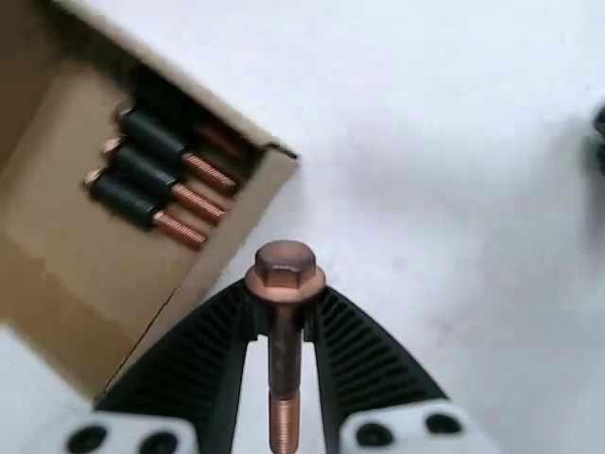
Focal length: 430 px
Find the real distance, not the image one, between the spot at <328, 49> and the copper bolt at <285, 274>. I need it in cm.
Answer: 15.1 cm
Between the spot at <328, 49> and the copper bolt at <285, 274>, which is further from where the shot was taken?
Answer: the spot at <328, 49>
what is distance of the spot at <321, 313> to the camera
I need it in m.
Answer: 0.116 m
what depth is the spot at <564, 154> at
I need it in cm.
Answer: 20.2 cm
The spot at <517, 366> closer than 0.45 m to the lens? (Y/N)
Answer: Y
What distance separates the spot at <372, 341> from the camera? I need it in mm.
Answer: 104 mm
